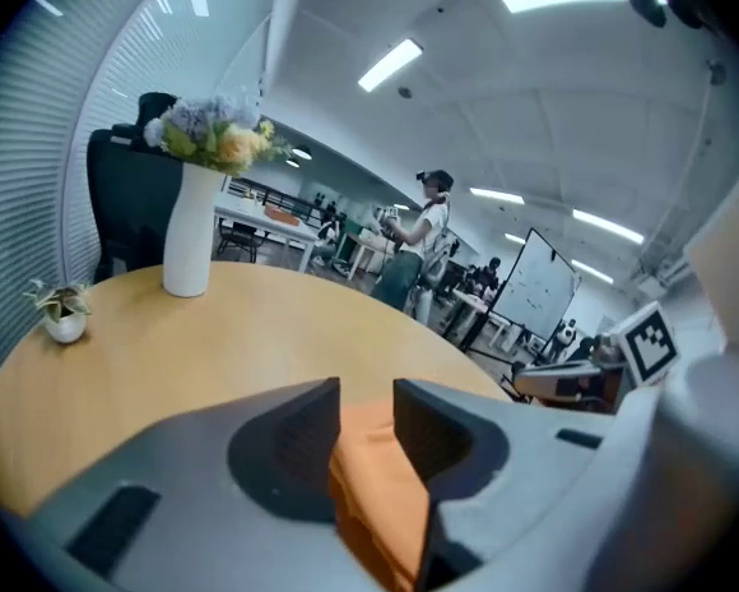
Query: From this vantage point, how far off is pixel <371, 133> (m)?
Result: 2.988 meters
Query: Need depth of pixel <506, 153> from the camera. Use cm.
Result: 260.1 centimeters
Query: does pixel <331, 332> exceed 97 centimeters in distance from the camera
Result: no
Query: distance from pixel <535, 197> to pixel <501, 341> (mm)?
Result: 3354 millimeters
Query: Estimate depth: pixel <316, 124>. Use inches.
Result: 101.7 inches
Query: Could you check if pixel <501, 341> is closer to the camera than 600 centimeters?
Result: yes
